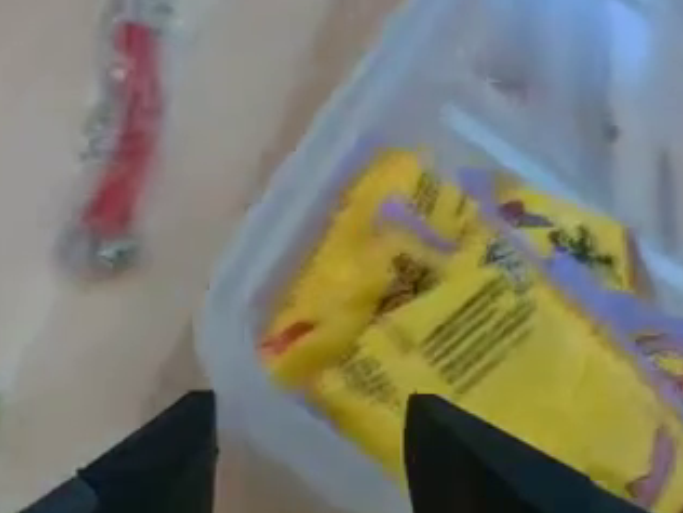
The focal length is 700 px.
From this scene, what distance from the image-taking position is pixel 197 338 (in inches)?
7.14

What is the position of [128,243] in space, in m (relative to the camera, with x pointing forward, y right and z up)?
(0.187, -0.059, 0.004)

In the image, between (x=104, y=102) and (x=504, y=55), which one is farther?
(x=504, y=55)

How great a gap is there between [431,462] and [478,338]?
0.052m

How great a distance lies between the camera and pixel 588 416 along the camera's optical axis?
147 millimetres

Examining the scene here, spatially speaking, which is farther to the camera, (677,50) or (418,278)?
(677,50)

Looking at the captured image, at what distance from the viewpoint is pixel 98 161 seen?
7.71 inches

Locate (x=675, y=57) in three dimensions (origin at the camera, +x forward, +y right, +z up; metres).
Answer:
(0.362, 0.157, 0.094)

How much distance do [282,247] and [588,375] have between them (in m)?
0.092

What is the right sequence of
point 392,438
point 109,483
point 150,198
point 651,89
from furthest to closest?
point 651,89
point 150,198
point 392,438
point 109,483

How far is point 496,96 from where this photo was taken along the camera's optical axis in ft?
0.948

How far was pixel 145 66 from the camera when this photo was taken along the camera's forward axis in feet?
0.724

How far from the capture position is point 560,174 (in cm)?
28.1

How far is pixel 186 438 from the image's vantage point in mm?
84

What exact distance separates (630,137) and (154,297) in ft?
0.730

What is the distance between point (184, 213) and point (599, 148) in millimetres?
181

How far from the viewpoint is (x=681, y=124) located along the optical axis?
1.100 ft

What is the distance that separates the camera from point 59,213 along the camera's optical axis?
18.2cm

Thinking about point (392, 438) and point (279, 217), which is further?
point (279, 217)

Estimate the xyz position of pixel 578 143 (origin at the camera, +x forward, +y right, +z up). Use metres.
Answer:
(0.296, 0.093, 0.044)

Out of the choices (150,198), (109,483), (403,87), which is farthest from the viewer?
(403,87)

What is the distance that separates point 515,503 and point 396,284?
0.083 meters

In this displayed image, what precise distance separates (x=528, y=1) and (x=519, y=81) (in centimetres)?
5.6
